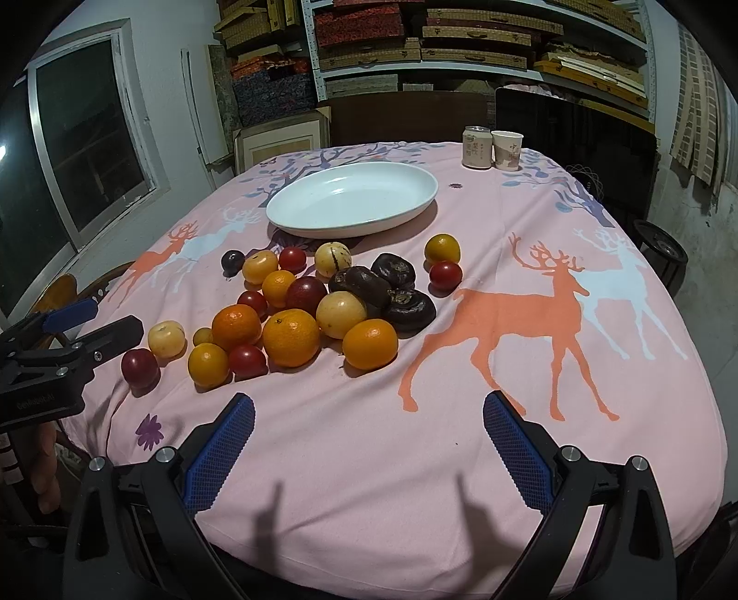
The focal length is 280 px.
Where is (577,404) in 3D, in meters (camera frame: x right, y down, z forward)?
(0.152, 0.065, 0.161)

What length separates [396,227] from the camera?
1.168ft

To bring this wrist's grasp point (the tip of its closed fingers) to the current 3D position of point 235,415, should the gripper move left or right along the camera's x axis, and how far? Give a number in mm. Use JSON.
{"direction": "left", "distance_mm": 50}

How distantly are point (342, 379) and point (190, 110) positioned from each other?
1.76 meters

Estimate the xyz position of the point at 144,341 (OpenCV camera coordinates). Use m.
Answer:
(-0.263, 0.031, 0.251)

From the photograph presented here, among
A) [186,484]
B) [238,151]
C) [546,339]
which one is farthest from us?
[238,151]

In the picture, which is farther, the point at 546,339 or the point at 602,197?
the point at 602,197

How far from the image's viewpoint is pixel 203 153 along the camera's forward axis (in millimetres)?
1250

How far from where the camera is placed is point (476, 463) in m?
0.15

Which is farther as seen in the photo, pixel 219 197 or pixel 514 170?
pixel 219 197

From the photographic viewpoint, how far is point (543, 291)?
249mm

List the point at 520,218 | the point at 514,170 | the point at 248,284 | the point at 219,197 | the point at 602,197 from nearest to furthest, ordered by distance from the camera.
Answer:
the point at 248,284
the point at 520,218
the point at 514,170
the point at 219,197
the point at 602,197

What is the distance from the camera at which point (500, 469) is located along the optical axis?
0.14m

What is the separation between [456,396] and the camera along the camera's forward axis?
18.6 centimetres

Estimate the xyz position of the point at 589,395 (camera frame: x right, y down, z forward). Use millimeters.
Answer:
(165, 61, 162)

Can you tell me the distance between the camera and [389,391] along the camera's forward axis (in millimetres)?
196

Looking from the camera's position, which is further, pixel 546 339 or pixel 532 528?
pixel 546 339

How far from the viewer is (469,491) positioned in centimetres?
13.5

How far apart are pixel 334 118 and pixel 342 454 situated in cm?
158.0

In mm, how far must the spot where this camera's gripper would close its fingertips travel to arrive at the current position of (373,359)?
71

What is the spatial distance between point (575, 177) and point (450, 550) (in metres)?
1.58

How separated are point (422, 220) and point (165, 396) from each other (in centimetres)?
36.2

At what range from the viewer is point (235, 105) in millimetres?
1319

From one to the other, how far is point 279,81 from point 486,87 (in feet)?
3.83

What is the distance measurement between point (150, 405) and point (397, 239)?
1.069 feet

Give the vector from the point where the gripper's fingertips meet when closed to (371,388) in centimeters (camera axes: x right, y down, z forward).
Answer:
(-0.1, 1.5, 6.7)

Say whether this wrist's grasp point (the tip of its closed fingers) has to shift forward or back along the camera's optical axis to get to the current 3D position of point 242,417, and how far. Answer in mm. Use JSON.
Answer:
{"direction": "back", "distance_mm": 34}
